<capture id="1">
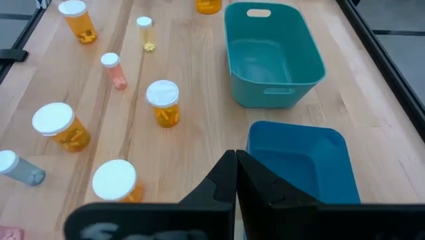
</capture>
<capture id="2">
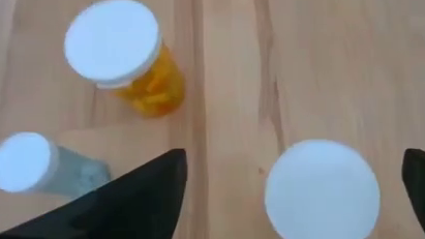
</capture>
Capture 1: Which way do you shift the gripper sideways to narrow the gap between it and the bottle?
Left.
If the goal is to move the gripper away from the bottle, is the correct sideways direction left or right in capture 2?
Right.
